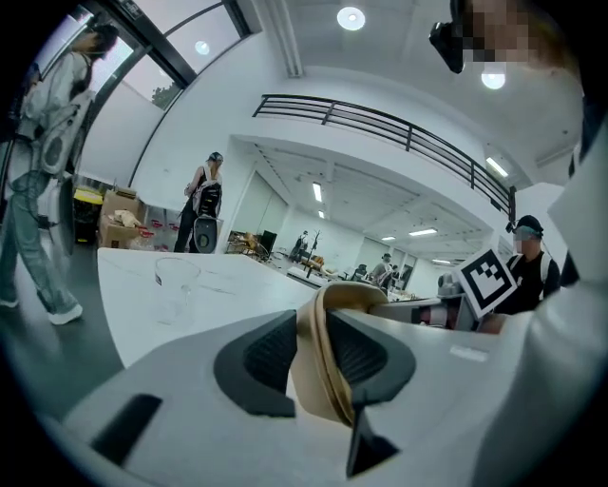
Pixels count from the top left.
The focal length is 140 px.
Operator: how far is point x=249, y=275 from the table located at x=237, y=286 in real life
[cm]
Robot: 13 centimetres
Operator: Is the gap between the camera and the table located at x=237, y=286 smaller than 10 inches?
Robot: no
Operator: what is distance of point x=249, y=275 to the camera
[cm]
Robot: 56 centimetres
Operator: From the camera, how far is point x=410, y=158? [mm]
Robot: 1742 millimetres
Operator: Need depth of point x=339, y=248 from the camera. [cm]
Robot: 512 centimetres
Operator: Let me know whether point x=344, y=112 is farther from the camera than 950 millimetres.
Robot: yes
